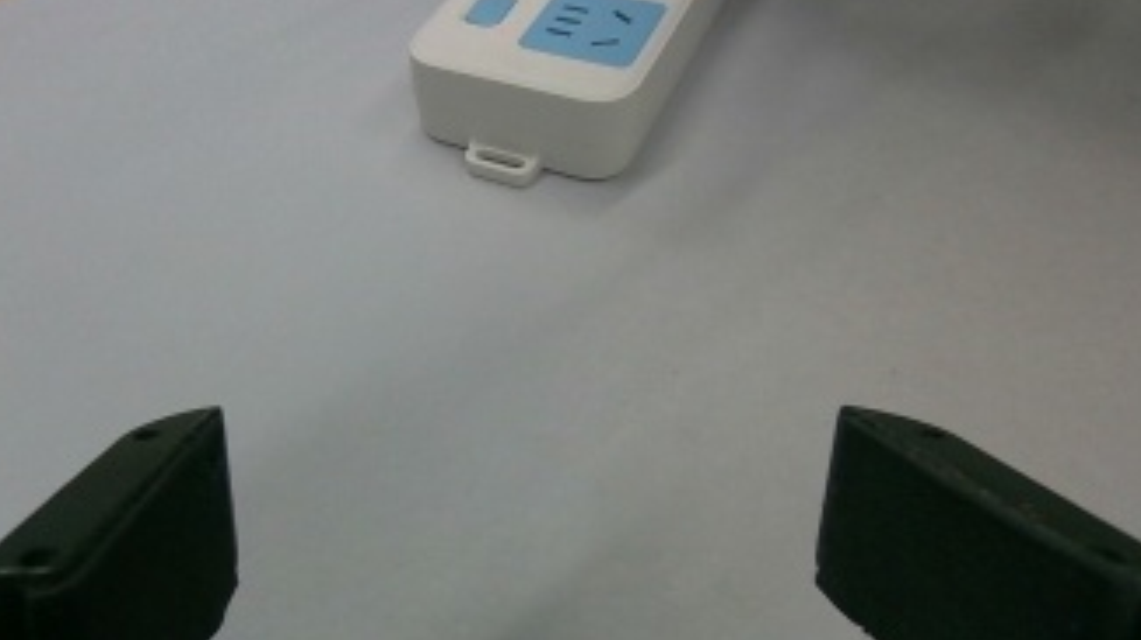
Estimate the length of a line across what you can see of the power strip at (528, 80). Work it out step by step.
Real size ≈ 7.7 cm
Edge pixels: (414, 80), (677, 80)
Size in the image = 677 - 414 = 263 px
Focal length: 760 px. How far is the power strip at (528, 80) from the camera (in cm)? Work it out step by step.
Depth = focal length · real size / size in the image = 760 · 7.7 / 263 = 22.3 cm
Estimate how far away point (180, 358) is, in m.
0.20
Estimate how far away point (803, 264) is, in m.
0.20
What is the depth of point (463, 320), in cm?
19.9
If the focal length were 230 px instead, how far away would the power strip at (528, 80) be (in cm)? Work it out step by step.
Depth = focal length · real size / size in the image = 230 · 7.7 / 263 = 6.7 cm
